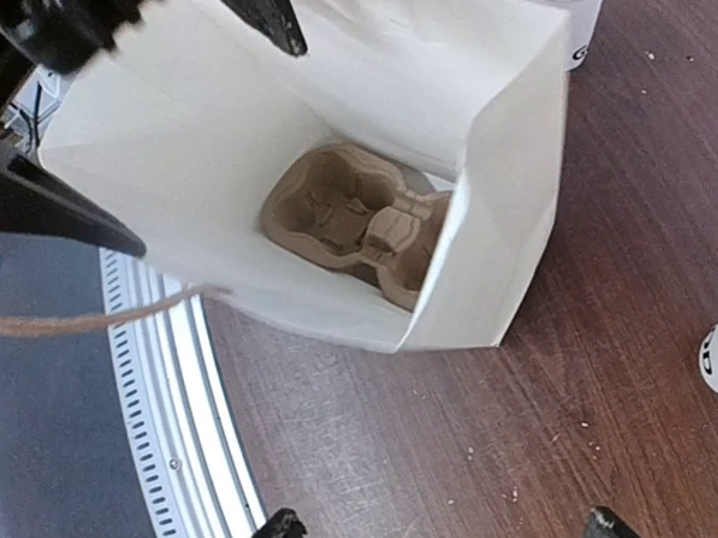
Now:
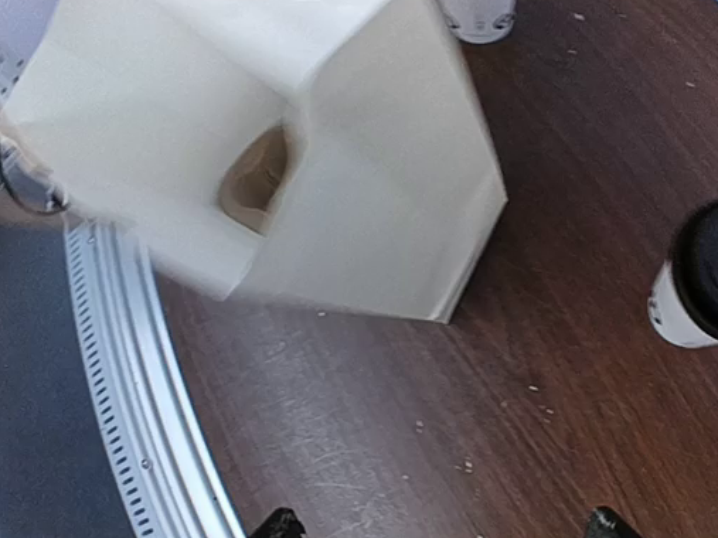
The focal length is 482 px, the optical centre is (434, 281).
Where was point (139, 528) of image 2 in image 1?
[160, 528]
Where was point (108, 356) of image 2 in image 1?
[139, 347]
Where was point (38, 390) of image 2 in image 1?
[58, 372]
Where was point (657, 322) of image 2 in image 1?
[708, 372]
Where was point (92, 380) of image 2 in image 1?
[120, 370]
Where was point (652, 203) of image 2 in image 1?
[709, 254]
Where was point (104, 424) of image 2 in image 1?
[129, 417]
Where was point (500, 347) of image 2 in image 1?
[556, 382]
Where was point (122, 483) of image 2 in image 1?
[145, 480]
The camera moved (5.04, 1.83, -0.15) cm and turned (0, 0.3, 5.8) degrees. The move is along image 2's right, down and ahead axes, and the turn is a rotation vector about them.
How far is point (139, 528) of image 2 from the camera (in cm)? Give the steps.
In image 1: (160, 528)
Lens distortion: too large to triangulate
Estimated depth ≈ 36.6 cm
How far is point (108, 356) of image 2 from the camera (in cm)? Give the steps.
In image 1: (139, 347)
Lens distortion: too large to triangulate
Estimated depth ≈ 42.5 cm
